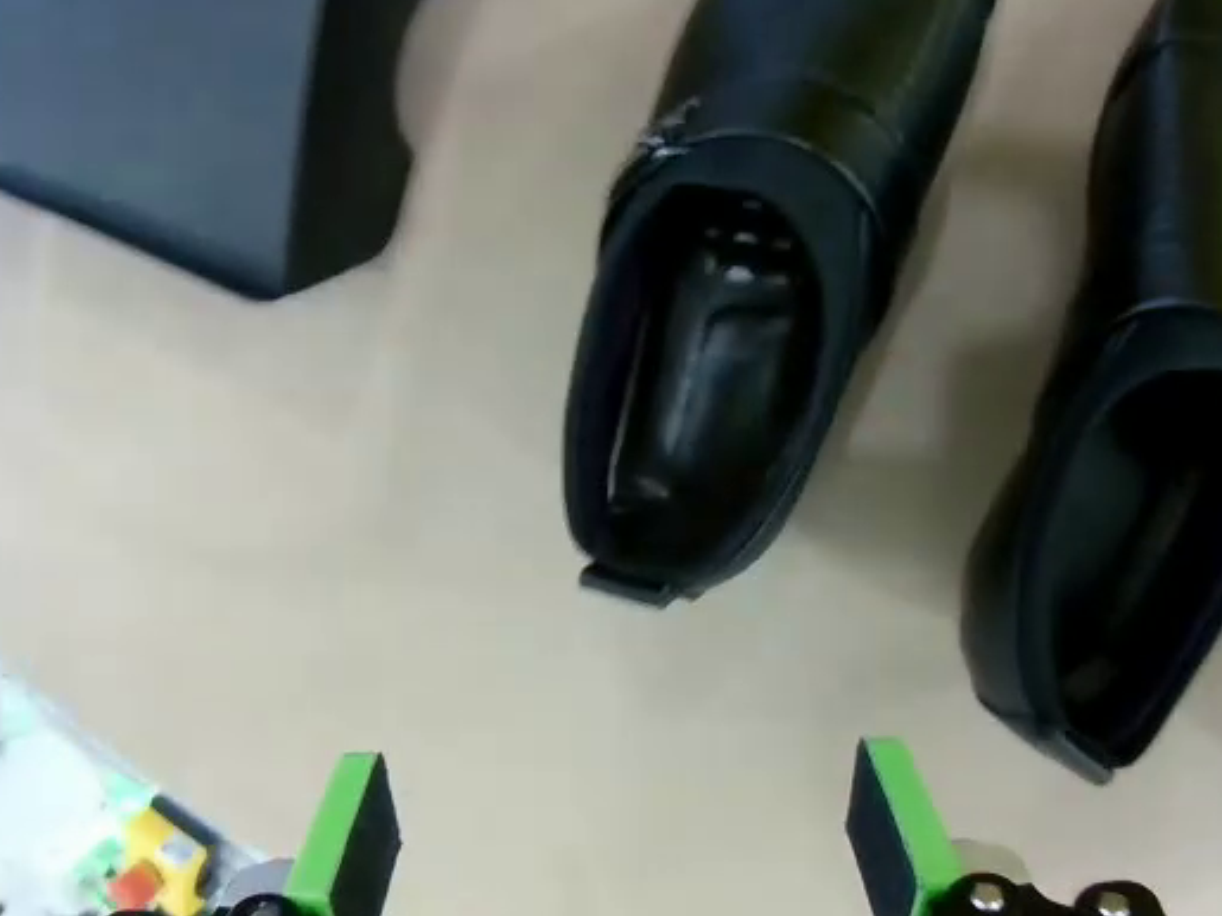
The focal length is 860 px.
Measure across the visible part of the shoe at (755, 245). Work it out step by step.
True span ≈ 7.4 cm
Edges: (612, 191), (889, 296)
Span in the image = √((889 - 612)² + (296 - 191)²) = 296 px
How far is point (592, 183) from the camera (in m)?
0.287
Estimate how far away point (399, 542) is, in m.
0.354
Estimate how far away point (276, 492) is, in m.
0.368
